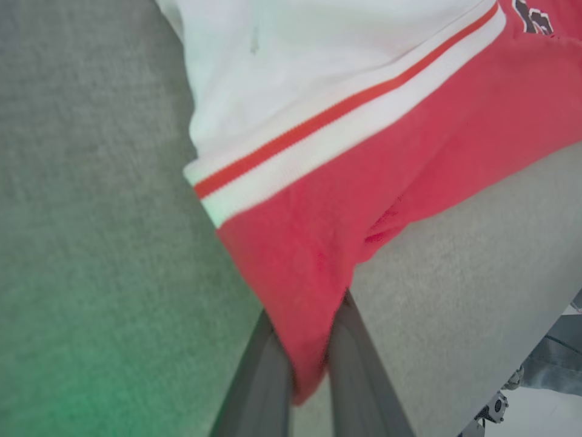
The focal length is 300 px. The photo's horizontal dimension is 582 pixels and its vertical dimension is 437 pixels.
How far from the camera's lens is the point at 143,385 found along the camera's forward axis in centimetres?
9.2

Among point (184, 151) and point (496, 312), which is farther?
point (496, 312)

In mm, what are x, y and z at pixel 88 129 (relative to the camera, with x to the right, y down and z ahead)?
(-59, -26, 88)

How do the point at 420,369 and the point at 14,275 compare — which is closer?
the point at 14,275

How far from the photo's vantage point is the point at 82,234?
8.7 centimetres

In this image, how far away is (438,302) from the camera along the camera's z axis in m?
0.145

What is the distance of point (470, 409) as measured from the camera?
0.162 metres

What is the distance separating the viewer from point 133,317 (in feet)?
0.298

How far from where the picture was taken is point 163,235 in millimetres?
95

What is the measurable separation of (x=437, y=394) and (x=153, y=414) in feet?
0.440

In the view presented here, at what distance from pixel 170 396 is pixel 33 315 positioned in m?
0.044

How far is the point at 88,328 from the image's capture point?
87 millimetres

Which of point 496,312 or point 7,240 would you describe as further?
point 496,312

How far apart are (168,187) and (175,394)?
6.5 centimetres

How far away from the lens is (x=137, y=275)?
0.092m

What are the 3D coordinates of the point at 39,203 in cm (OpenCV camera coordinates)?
(-6.8, -0.4, 8.3)

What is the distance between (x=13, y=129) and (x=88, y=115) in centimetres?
1.8

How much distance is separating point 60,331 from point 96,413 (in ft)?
0.084

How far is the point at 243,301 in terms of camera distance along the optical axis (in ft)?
0.341

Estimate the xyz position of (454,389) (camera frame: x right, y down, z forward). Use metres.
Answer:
(0.088, 0.093, 0.155)

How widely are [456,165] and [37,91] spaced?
0.166 metres
